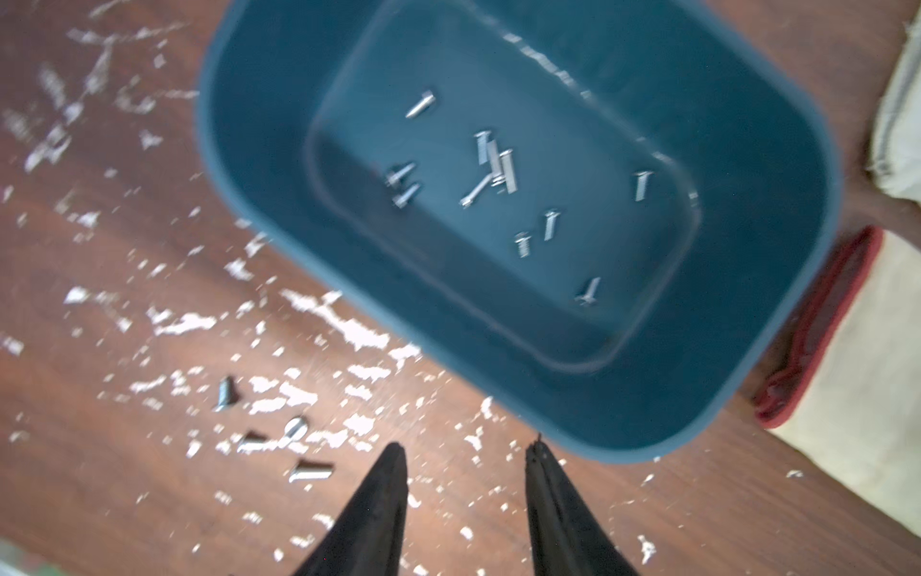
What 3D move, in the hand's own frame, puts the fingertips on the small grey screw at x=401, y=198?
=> 3.7 cm left, 4.4 cm up, 12.2 cm forward
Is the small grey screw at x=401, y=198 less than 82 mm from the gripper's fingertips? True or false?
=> false
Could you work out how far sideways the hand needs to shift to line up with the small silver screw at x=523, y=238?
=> 3.4 cm right
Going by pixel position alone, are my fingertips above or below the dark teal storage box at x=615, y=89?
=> below
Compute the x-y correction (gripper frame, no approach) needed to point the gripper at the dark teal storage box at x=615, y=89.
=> 8.2 cm right, 9.6 cm up
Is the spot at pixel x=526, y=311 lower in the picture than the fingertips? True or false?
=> false
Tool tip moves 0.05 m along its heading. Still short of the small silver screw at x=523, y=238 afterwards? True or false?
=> true
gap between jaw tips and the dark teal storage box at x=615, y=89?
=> around 18.8 cm
